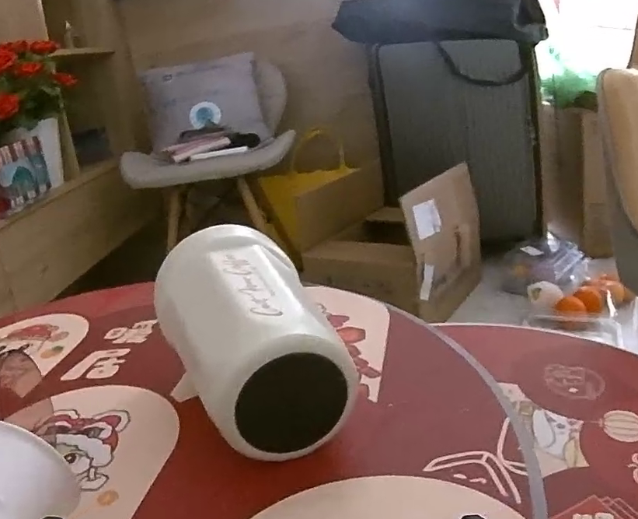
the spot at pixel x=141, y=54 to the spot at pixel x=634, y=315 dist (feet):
6
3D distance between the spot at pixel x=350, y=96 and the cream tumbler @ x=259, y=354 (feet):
6
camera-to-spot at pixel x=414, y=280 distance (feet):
4
